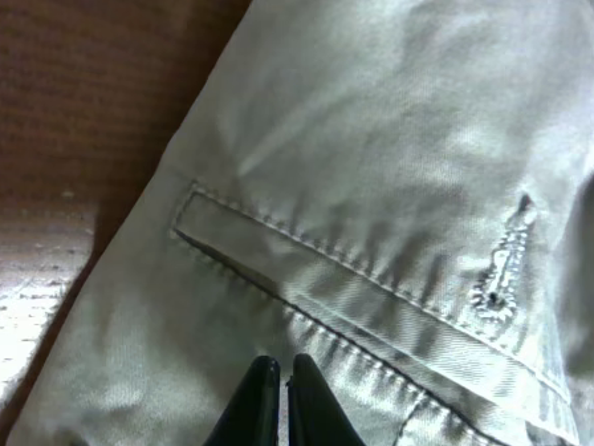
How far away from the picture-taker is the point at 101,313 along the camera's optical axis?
99 millimetres

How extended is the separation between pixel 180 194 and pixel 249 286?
2.7 centimetres

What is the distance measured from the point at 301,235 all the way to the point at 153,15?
64 mm

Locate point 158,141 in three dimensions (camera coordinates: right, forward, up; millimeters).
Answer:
(-36, 110, 21)

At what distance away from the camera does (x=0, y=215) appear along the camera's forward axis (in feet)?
0.310

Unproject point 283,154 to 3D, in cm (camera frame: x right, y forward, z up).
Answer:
(-0.3, 9.7, 1.5)

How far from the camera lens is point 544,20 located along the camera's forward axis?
0.113m

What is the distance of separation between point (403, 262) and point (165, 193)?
0.057 m

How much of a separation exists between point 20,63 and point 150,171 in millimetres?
37

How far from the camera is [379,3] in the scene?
101mm

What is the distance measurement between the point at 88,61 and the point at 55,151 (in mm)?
22

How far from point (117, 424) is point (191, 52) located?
9.2 centimetres

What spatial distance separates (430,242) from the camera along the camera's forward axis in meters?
0.095

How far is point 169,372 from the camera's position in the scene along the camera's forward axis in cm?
9.8

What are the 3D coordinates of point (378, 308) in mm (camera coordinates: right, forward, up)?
(17, 92, -18)

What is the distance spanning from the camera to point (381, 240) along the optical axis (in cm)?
9.5

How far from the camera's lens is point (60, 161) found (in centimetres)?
9.8

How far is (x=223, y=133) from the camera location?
0.325 feet
